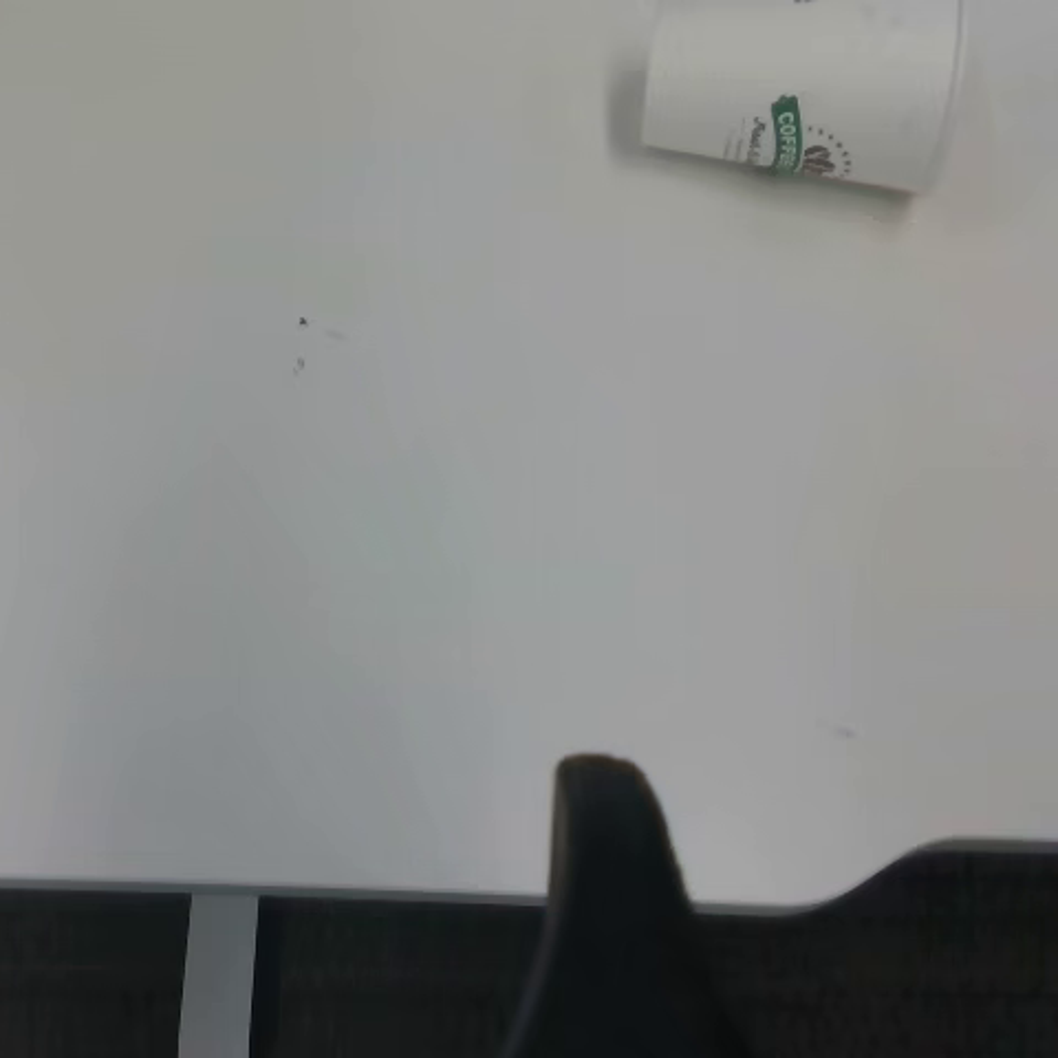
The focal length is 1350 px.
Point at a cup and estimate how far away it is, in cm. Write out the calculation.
Position in the image: (834, 89)
Edges: (646, 95), (955, 95)
Size in the image = 955 - 646 = 309 px
Physical size: about 11.9 cm
Depth = focal length * physical size / size in the image = 1350 * 11.9 / 309 = 52.0 cm
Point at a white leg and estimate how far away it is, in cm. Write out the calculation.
Position in the image: (217, 990)
Edges: (186, 974), (252, 979)
Size in the image = sqrt((252 - 186)^2 + (979 - 974)^2) = 66 px
Physical size: about 6.0 cm
Depth = focal length * physical size / size in the image = 1350 * 6.0 / 66 = 122.7 cm
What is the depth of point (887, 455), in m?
0.532
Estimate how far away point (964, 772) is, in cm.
47.7
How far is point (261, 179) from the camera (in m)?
0.598
